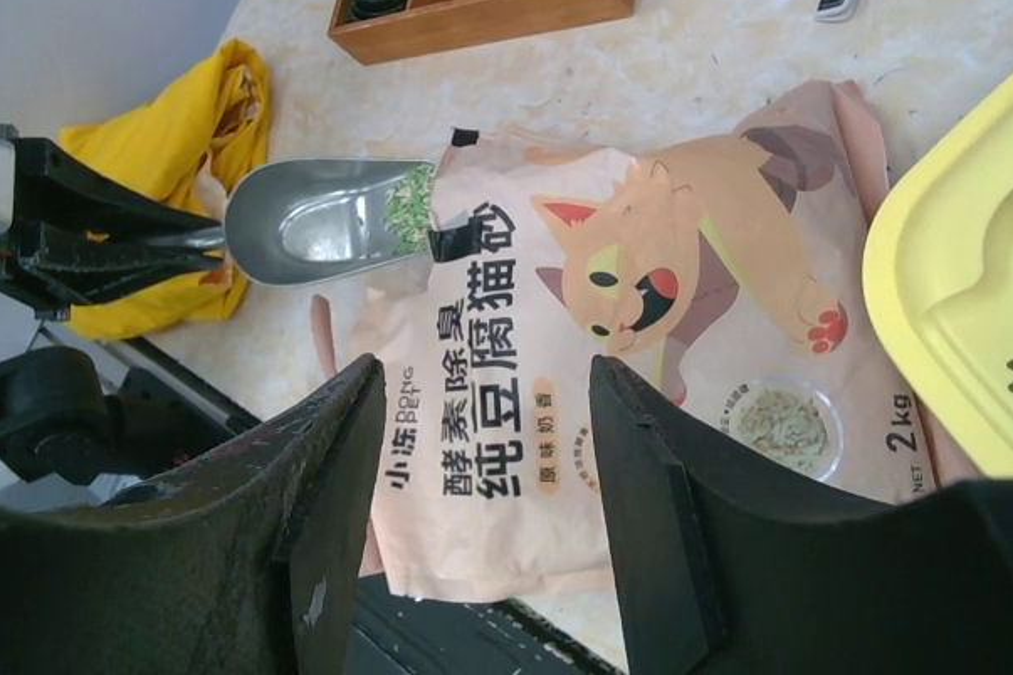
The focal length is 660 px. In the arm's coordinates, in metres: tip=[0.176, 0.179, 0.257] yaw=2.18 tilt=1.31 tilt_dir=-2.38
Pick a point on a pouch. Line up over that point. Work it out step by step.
Pouch: at (644, 356)
Spot straight below the gripper: (722, 472)
Error right in the picture: about -0.016 m
Error up in the picture: about 0.047 m
Picture right, in the arm's axes = (cos(yaw), sin(yaw)) = (cos(2.18), sin(2.18)) = (-0.572, 0.820)
Picture up, in the arm's axes = (-sin(yaw), cos(yaw)) = (-0.820, -0.572)
Move = error right * picture right + error up * picture up = -0.016 * (-0.572, 0.820) + 0.047 * (-0.820, -0.572) = (-0.029, -0.040) m
Goal = tip + move = (0.176, 0.179) + (-0.029, -0.040) = (0.147, 0.139) m
Distance to move = sqrt((-0.029)^2 + (-0.040)^2) = 0.049 m
Lined up already (within 0.02 m)? 0.049 >= 0.02, so no
